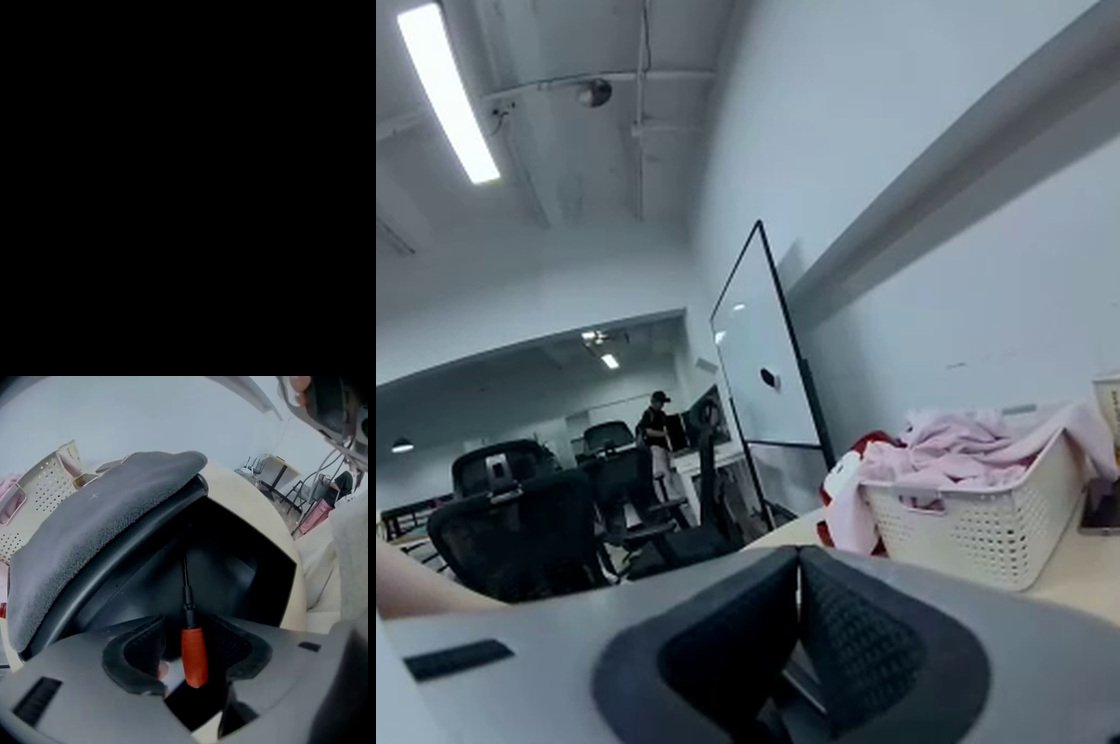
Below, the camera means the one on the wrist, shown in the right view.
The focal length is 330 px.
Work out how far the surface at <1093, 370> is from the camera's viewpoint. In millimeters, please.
approximately 430 mm

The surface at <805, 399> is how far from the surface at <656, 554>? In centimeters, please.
approximately 100.7 cm

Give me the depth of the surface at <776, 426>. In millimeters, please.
approximately 1499 mm

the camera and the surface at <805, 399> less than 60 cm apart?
no

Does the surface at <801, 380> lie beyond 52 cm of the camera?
yes

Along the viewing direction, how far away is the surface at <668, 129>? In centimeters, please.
approximately 199.5 cm

